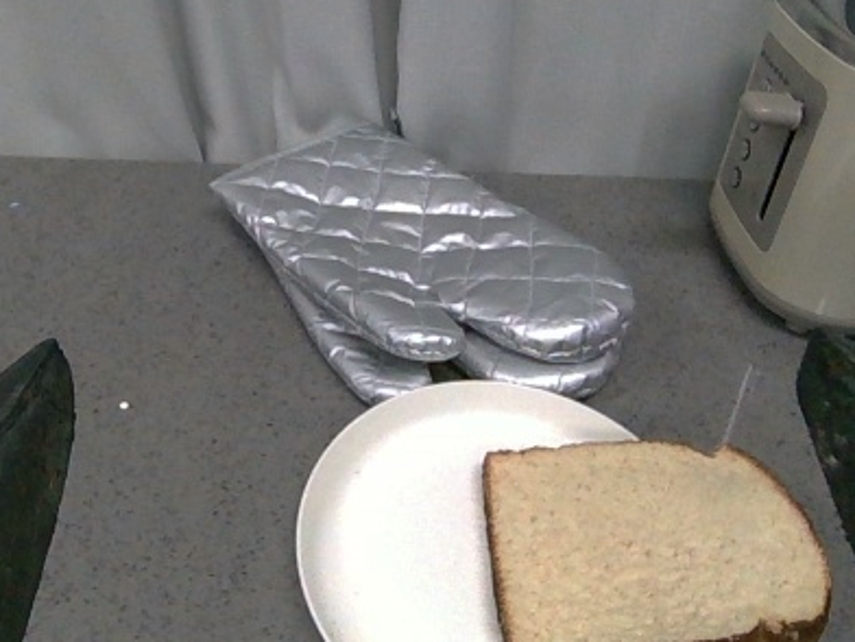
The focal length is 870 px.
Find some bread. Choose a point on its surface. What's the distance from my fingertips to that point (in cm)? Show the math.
Where the fingertips would meet: at (431, 358), depth: about 10.2 cm
Bread: at (651, 555), depth: about 37.0 cm
Ahead = object depth - fingertip depth = 37.0 - 10.2 = 26.8 cm
Right of the fingertips: about 12.1 cm
Down from the fingertips: about 13.3 cm
Total distance = sqrt(ahead^2 + right^2 + down^2) = sqrt(26.8^2 + 12.1^2 + 13.3^2) = 32.3 cm
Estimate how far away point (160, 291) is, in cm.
55.0
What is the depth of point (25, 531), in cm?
8.5
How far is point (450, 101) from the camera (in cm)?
63.9
